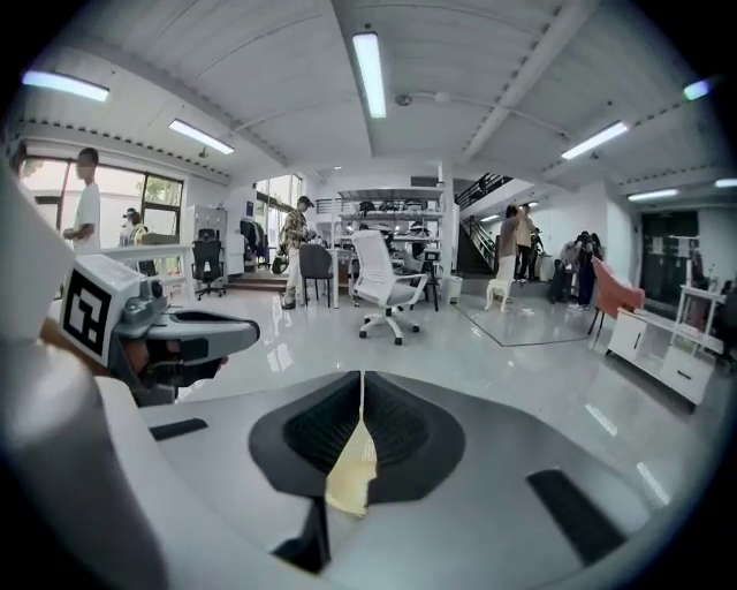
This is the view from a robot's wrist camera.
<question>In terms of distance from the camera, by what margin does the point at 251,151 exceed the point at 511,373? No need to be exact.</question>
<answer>175 cm.</answer>
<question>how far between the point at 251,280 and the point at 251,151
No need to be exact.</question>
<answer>278 cm.</answer>
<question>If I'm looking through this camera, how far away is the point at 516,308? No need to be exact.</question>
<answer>217 cm.</answer>
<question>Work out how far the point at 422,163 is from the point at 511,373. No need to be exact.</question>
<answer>373 cm.</answer>
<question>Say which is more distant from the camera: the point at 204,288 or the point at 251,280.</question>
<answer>The point at 251,280.</answer>
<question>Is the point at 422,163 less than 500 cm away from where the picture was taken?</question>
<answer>Yes.</answer>
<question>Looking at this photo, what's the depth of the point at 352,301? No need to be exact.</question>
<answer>255 cm.</answer>
